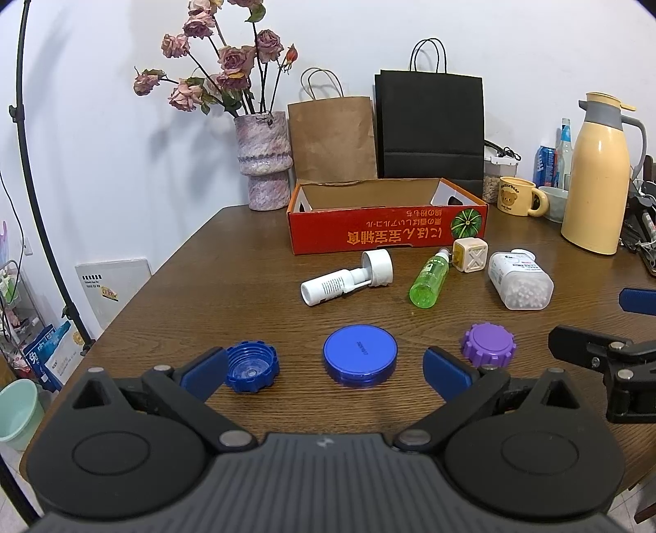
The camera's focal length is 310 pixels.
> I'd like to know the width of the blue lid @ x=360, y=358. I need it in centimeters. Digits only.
6.4
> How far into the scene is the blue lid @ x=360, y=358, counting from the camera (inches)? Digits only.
10.0
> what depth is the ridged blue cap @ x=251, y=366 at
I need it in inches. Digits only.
10.0
